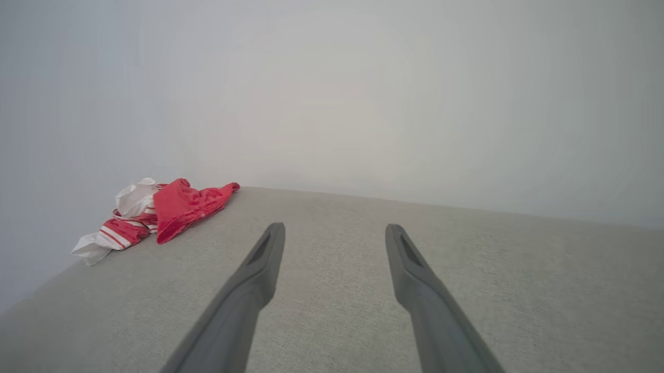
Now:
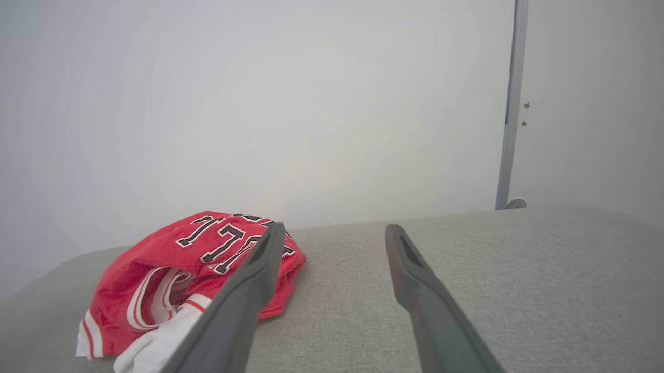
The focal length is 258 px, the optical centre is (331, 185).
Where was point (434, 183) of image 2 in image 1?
[601, 185]
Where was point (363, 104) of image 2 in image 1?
[537, 76]
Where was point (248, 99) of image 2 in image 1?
[398, 58]
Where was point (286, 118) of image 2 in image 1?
[436, 83]
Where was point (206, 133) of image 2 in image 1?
[345, 90]
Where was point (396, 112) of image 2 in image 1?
[578, 91]
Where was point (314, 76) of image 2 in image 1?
[483, 36]
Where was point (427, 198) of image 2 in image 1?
[585, 201]
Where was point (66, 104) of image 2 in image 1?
[222, 49]
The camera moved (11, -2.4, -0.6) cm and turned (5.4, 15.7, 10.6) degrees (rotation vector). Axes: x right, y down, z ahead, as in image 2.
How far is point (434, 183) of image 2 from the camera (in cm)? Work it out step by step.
Match in image 1: (601, 185)
Lens distortion: too large to triangulate
Depth by eye: about 53.7 cm
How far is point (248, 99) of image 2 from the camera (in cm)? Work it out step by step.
Match in image 1: (398, 58)
Lens distortion: small
Corrected for the turn = (398, 58) rotated by (-5.4, -15.7, -10.6) degrees = (304, 86)
Disparity in x = 304 - 248 = 56 px
Pixels from centre = 304 - 331 = -27 px
Depth = (focal length * move right - pixels from centre * move ahead) / disparity = (258 * 11 - (-27) * (-0.6)) / 56 = (2838 - 16.2) / 56 = 2821.8 / 56 = 50.4 cm
